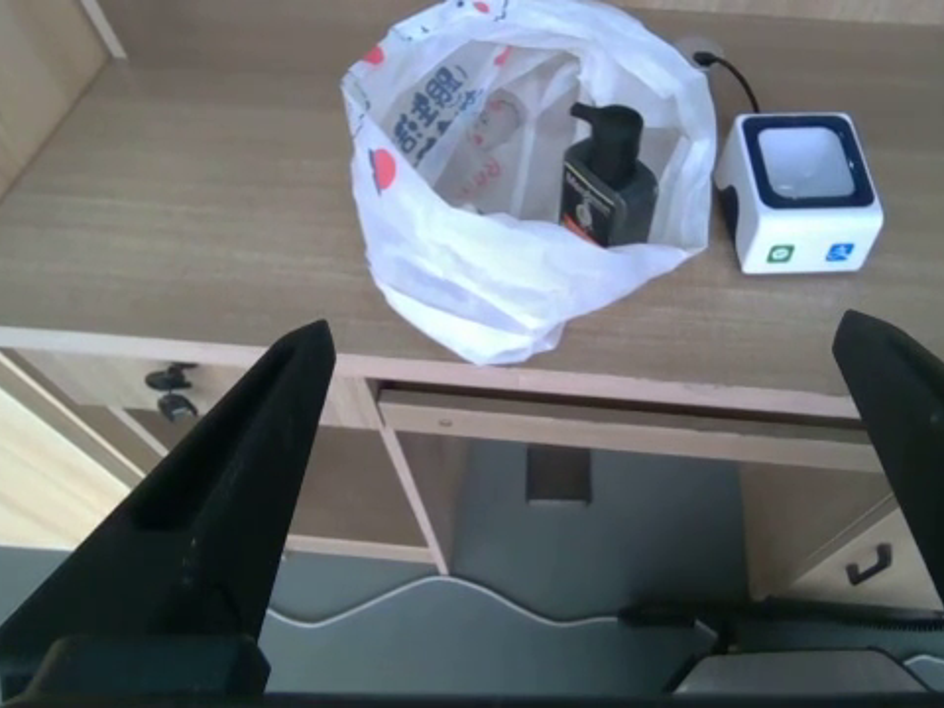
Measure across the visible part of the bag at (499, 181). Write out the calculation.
Real size: about 25.9 cm
Edge pixels: (353, 181), (708, 181)
Apparent size = 708 - 353 = 355 px
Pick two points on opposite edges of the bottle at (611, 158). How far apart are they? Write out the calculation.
Real size: about 8.8 cm
Edge pixels: (604, 246), (616, 107)
Apparent size = sqrt((616 - 604)^2 + (246 - 107)^2) = 140 px
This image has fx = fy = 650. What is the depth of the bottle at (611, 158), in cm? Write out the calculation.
Depth = focal length * real size / apparent size = 650 * 8.8 / 140 = 40.9 cm
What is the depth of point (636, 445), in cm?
57.3
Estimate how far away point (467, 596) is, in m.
1.048
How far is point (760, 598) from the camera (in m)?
1.013
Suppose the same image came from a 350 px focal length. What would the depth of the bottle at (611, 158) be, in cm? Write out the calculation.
Depth = focal length * real size / apparent size = 350 * 8.8 / 140 = 22.0 cm
